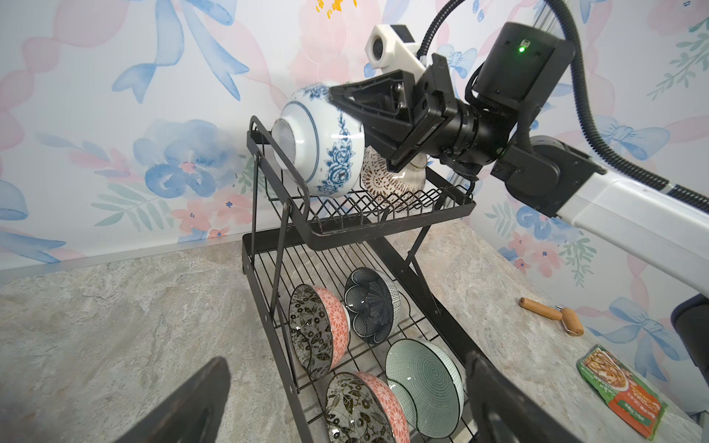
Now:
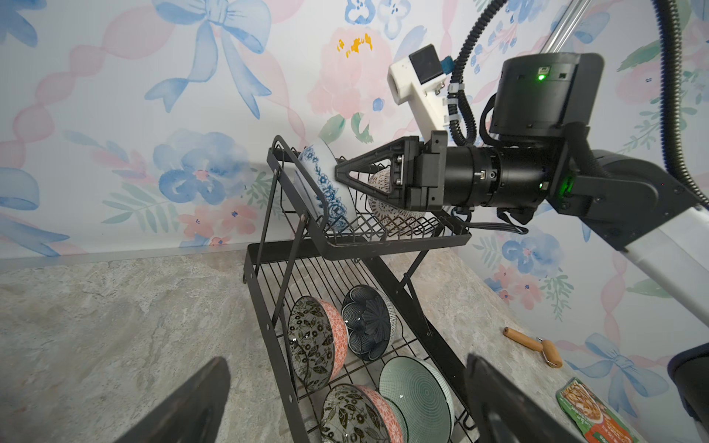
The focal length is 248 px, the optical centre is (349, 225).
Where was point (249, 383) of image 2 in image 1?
[252, 374]
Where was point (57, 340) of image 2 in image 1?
[61, 345]
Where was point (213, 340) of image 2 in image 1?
[215, 334]
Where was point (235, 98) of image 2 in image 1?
[209, 79]
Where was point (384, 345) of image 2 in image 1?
[389, 327]
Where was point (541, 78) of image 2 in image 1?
moved
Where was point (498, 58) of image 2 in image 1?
[505, 0]
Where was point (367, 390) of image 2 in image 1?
[368, 378]
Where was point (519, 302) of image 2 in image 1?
[536, 270]
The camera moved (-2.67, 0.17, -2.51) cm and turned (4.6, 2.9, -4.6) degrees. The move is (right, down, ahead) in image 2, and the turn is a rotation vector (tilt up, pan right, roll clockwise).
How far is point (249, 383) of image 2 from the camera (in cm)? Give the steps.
In image 1: (252, 374)
Lens distortion: small, but non-square pixels can throw off triangulation
Estimated depth ≈ 34.6 cm
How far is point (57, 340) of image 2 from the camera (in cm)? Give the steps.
In image 1: (61, 345)
Lens distortion: small, but non-square pixels can throw off triangulation
Estimated depth ≈ 30.7 cm
